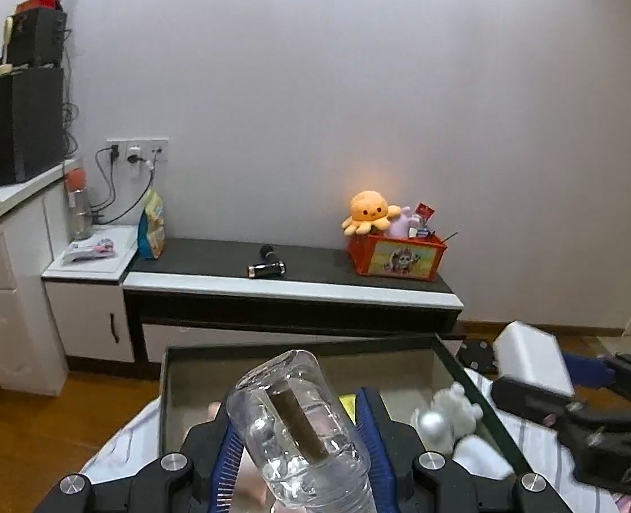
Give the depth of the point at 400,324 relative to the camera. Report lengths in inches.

~47.2 inches

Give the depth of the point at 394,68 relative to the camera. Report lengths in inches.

~45.7 inches

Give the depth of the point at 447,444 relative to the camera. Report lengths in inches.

~10.1 inches

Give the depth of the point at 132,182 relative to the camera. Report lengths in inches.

~46.0 inches

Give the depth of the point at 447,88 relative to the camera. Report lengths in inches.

~47.9 inches

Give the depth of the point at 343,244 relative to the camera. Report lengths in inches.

~56.9 inches

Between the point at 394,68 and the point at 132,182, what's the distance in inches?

~41.8 inches

